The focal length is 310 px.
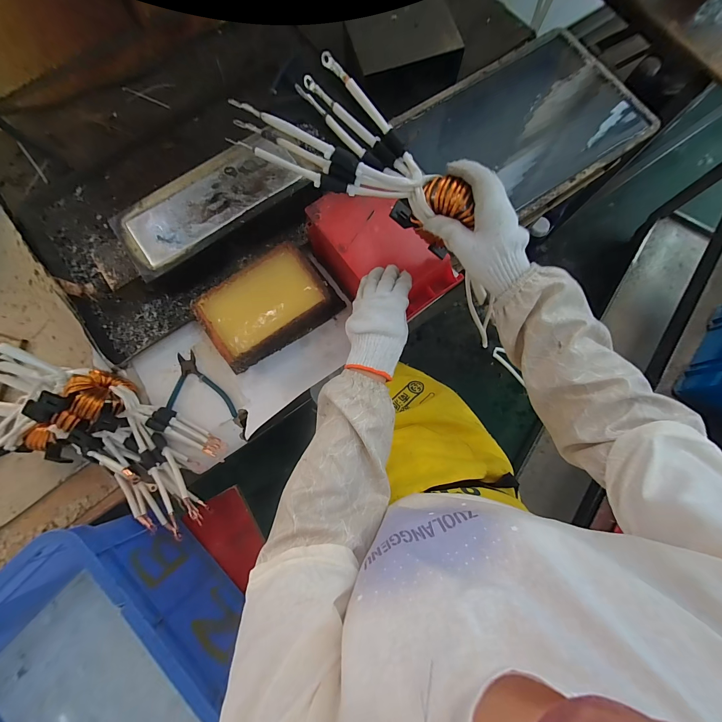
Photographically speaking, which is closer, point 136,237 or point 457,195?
point 457,195

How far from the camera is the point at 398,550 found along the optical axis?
0.867 feet

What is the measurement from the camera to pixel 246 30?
747 mm

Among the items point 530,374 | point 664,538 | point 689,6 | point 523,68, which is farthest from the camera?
point 689,6

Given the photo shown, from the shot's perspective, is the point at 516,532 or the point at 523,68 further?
the point at 523,68

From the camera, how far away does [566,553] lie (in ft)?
0.742

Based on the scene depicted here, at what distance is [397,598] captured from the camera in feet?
0.734

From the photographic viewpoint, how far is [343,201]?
504 millimetres

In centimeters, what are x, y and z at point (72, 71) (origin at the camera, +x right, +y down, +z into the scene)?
(-64.0, -64.2, 69.3)

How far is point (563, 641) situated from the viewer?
179mm

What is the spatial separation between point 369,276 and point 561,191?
40.9 centimetres

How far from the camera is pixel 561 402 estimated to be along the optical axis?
0.357 metres

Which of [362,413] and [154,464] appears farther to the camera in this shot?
[154,464]

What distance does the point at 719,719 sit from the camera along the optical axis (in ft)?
0.456

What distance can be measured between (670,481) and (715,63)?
3.746 ft

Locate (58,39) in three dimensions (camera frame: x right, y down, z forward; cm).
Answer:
(-62.8, -66.7, 64.8)

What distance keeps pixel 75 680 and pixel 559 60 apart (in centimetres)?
146.6

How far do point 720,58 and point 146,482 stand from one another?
5.180ft

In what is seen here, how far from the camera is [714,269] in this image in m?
0.910

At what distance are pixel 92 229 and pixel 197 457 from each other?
507mm

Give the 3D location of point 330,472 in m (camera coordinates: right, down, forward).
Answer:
(-0.034, 0.124, 0.347)

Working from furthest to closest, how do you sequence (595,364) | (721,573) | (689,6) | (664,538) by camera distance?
(689,6), (595,364), (664,538), (721,573)

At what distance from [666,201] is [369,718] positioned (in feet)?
6.878
